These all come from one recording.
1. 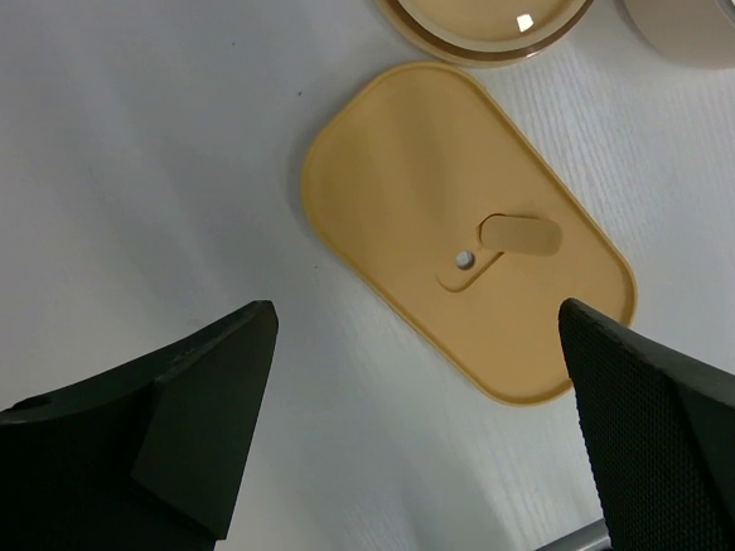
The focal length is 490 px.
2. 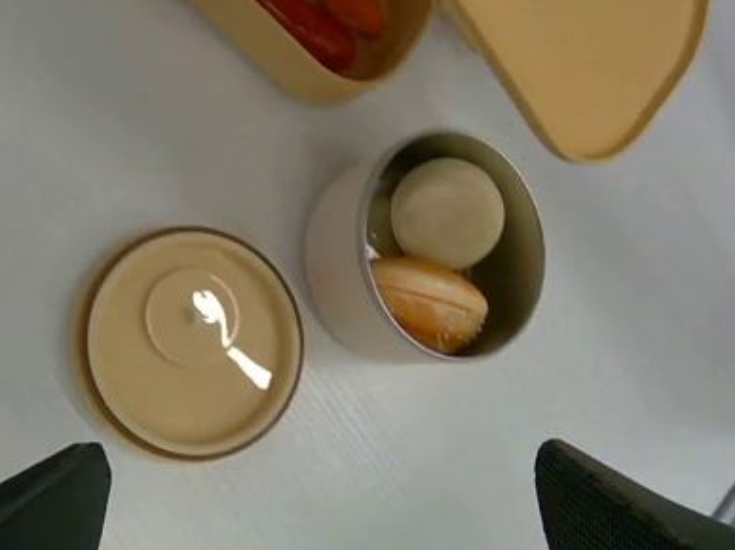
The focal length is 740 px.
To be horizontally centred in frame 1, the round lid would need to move left.
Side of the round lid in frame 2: left.
